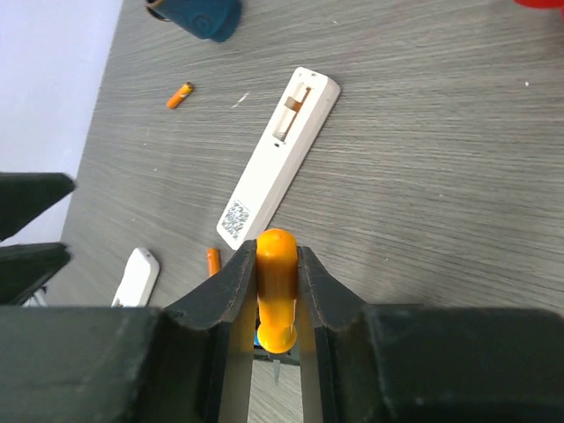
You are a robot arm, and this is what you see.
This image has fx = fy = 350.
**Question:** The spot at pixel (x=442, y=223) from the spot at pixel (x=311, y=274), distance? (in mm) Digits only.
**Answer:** 119

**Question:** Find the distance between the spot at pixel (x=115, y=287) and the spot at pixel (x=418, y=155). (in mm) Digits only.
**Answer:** 404

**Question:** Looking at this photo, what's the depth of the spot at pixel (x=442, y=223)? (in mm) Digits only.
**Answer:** 193

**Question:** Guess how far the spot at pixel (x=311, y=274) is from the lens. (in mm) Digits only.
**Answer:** 107

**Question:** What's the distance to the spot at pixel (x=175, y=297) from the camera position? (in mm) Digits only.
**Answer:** 351

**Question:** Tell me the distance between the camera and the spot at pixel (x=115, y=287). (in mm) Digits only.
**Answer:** 445

